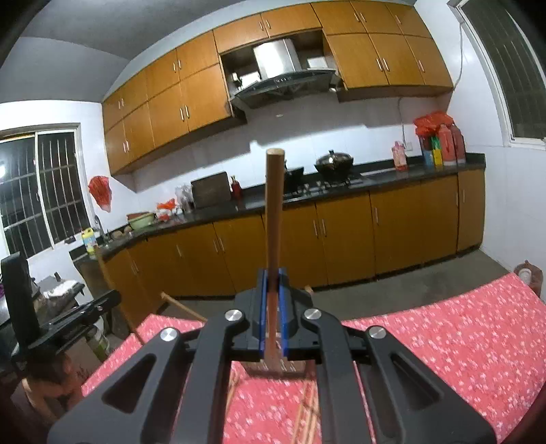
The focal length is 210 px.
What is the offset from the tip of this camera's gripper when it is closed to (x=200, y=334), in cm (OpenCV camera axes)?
(-2.8, 0.5, -6.3)

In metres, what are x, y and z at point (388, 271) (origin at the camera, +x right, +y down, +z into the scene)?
(0.907, 0.375, 1.428)

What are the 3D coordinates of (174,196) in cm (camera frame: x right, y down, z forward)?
(-111.2, -29.6, 219.9)

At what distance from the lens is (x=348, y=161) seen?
1475 millimetres

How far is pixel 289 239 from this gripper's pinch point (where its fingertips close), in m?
1.36

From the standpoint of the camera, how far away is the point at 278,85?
1318mm

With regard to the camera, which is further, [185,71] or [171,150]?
[171,150]

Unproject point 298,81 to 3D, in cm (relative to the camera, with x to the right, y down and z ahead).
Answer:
(19.3, -105.3, 130.0)

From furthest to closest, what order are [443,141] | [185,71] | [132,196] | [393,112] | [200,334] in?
[132,196] > [393,112] > [185,71] > [443,141] > [200,334]

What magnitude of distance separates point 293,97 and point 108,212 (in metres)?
2.28

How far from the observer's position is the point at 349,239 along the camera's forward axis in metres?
1.41

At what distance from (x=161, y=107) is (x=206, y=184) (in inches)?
36.49

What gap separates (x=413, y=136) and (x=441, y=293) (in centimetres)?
145.7

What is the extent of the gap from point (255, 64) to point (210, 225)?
1.62m

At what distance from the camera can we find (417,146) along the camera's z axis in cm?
159.8

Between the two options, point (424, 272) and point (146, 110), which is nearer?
point (424, 272)

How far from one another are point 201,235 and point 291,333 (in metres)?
1.63

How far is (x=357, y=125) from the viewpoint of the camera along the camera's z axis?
5.496 ft

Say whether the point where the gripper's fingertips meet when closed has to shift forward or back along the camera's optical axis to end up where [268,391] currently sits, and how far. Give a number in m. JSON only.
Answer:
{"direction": "forward", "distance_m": 0.177}

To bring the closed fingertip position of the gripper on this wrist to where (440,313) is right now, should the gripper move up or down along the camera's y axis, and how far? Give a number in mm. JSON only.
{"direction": "down", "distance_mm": 180}

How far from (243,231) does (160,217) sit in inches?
45.47

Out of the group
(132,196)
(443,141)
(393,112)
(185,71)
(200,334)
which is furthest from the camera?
(132,196)

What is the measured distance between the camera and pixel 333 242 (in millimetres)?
1435

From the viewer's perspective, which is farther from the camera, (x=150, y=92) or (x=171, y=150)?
(x=171, y=150)

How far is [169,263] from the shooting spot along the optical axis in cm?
175.0

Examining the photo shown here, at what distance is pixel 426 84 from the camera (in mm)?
1113

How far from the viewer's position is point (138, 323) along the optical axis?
4.537ft
